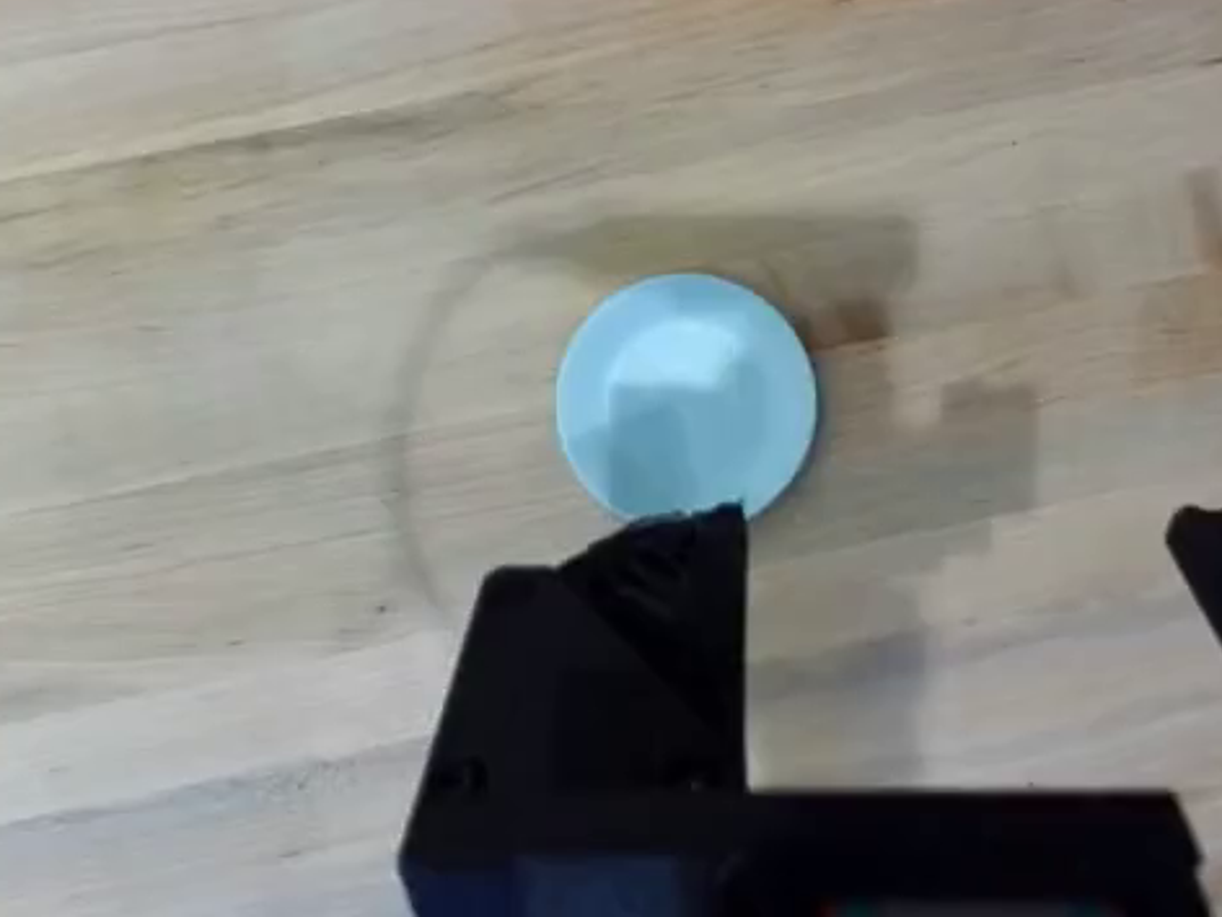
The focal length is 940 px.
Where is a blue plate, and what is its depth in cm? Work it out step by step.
Location: (689, 397)
Opposite edges: (554, 399), (816, 393)
Span in pixels = sqrt((816 - 554)^2 + (399 - 393)^2) = 262 px
True span ≈ 11.6 cm
Depth = focal length * true span / span in pixels = 940 * 11.6 / 262 = 41.6 cm
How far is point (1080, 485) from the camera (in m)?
0.441
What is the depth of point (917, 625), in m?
0.445
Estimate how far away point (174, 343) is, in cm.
41.0
